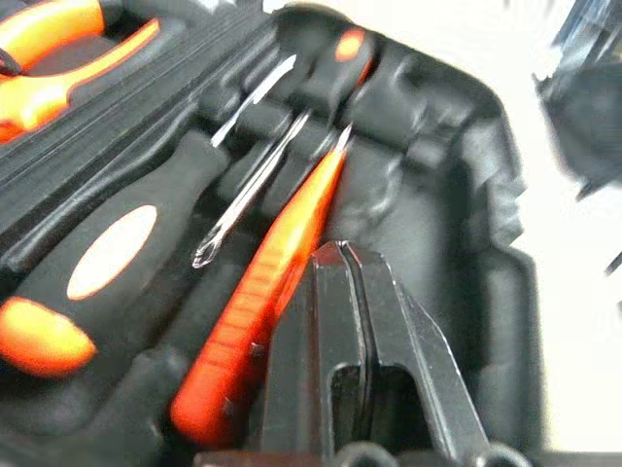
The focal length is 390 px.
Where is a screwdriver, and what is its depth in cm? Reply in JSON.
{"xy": [63, 308], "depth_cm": 8.9}
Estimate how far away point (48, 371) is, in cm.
8.9
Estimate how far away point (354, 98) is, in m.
0.17
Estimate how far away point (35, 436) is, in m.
0.09
